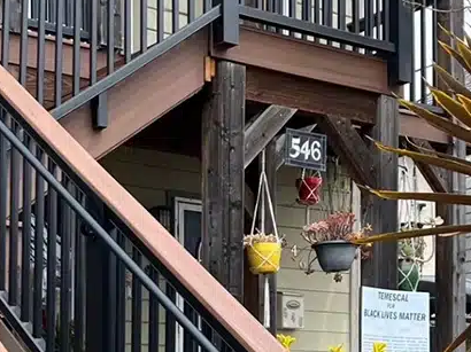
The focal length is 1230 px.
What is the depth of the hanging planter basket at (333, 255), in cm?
790.6
